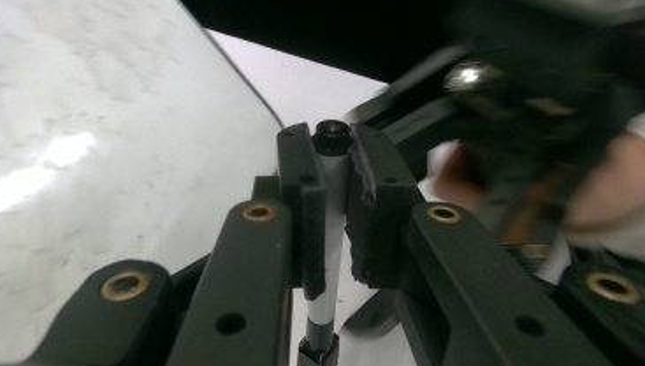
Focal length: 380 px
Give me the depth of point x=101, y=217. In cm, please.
18 centimetres

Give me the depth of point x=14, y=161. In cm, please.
16 centimetres

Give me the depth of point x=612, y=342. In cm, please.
6 centimetres

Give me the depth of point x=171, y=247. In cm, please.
20 centimetres

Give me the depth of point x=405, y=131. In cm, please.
18 centimetres

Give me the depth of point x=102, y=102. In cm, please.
20 centimetres

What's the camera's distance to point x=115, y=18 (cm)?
22 centimetres

